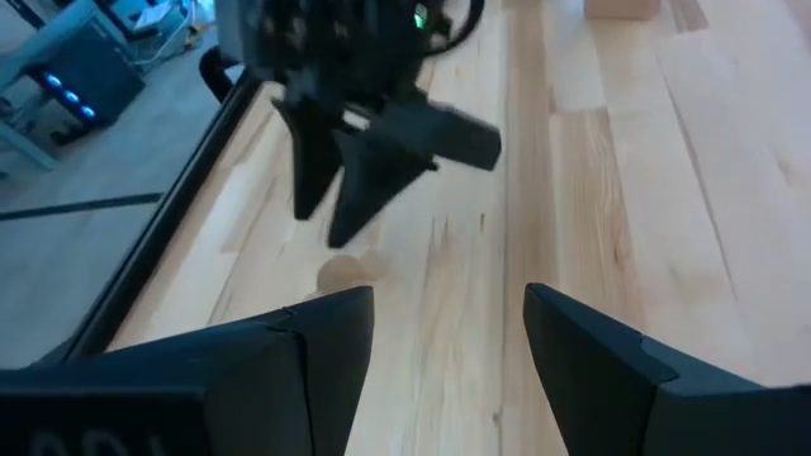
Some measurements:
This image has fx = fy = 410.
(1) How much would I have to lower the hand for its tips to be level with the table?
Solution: approximately 13.6 cm
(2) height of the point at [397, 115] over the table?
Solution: approximately 13.1 cm
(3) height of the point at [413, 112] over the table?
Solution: approximately 13.3 cm
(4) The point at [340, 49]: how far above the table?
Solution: approximately 14.8 cm
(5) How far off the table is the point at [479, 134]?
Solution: approximately 11.2 cm
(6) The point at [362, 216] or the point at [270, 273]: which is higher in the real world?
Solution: the point at [362, 216]
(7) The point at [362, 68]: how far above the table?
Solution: approximately 13.4 cm
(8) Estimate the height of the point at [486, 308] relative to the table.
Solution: approximately 0.0 cm
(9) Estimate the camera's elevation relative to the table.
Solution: approximately 23.3 cm
